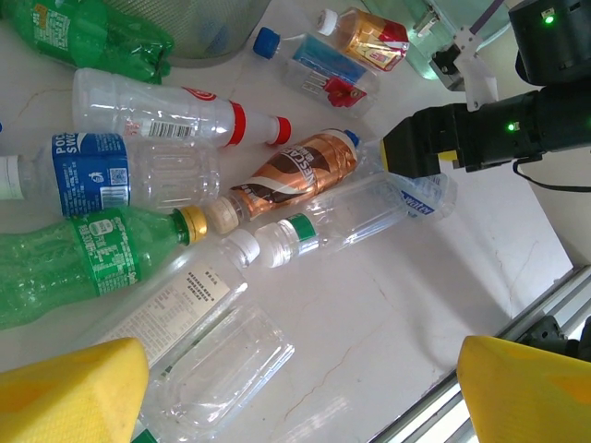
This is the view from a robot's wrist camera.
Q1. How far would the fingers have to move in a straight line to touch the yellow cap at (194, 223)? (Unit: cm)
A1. About 22.1 centimeters

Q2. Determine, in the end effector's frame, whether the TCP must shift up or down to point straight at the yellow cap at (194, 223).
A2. Down

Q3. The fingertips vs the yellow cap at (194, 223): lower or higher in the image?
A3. Lower

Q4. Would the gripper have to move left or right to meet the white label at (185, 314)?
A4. Left

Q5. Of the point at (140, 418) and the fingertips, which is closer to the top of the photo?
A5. The fingertips

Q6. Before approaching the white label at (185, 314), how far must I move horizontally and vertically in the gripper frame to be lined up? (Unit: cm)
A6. 8.1 centimeters left and 9.8 centimeters down

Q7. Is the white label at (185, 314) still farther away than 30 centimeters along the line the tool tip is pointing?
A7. No

